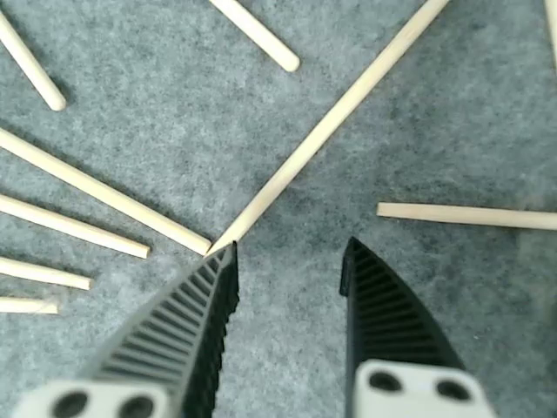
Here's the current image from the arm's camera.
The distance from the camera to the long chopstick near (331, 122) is 13.2 centimetres.
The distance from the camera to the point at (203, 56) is 13.5 centimetres.
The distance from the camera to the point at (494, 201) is 13.5 centimetres.
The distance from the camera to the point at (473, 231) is 13.7 centimetres.
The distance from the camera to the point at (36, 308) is 14.6 centimetres.
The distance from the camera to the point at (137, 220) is 14.5 centimetres.
